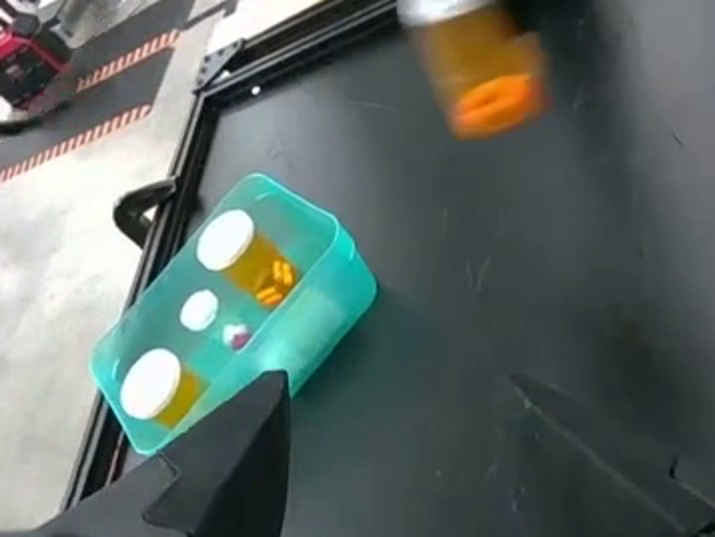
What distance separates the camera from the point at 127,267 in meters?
2.24

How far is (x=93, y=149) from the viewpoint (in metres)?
2.87

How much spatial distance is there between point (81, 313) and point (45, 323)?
201mm

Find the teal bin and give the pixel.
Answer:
(233, 313)

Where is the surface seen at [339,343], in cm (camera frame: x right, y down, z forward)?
(-1.2, 5.0, 42.6)

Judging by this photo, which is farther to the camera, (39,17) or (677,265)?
(39,17)

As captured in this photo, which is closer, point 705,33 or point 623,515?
point 623,515

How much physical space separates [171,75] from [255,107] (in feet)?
7.81

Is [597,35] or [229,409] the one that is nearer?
[229,409]

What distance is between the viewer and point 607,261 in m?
0.36

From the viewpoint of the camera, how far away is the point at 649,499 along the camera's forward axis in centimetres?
6.4

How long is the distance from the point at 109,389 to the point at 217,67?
1.331 ft

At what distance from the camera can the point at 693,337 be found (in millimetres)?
312

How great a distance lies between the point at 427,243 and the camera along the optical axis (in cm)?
43.3

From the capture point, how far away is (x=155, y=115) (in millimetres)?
2709

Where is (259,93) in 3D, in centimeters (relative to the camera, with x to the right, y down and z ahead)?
(-10.0, -17.6, 65.7)

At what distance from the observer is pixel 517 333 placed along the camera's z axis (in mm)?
362

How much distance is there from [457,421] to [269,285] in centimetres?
18.4
